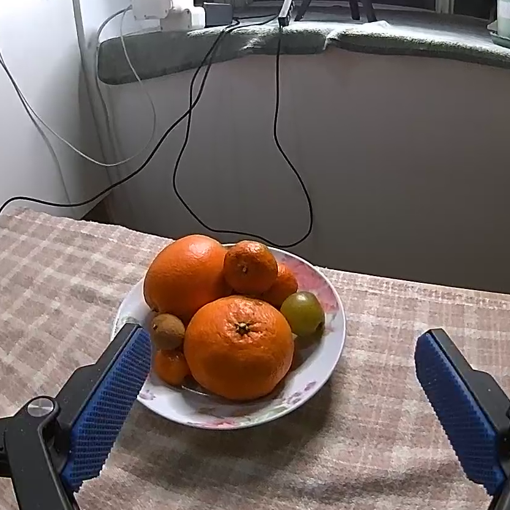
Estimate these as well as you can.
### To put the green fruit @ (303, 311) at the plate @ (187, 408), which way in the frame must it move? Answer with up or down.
Down

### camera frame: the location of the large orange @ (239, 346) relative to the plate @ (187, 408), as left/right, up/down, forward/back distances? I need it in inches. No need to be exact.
Right by 1 inch / up by 2 inches / forward by 0 inches

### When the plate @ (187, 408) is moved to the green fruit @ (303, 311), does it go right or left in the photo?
Right

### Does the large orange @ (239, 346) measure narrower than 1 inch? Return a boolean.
False

